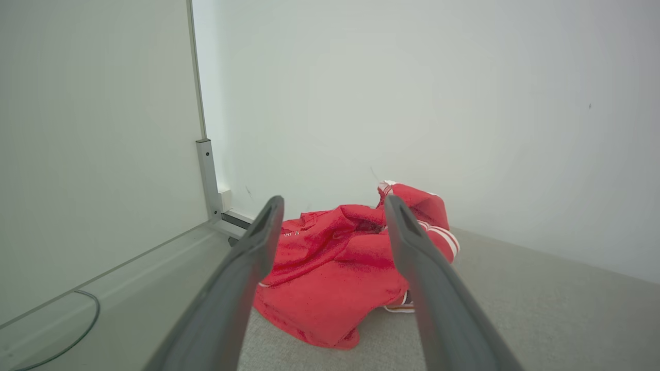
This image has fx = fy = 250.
Prompt: What distance separates the surface at [225, 96] from the camera (metres)?
Response: 0.859 m

Prompt: From the camera, how far is the garment at pixel [330, 267] (metres)?
Response: 0.283 m

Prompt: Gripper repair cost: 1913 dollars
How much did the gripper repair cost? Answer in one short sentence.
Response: The gripper repair cost 1913 dollars.

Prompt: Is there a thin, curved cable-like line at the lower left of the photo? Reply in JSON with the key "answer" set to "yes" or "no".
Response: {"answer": "yes"}

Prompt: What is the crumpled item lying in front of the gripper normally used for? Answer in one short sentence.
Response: It looks like a garment, which is normally worn on the body.

Prompt: Tell me how far into the scene the pale floor at pixel [129, 288] sits, measured from the camera. (in metres)
Response: 0.730 m

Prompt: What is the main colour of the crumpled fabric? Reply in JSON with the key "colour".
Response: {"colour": "red"}

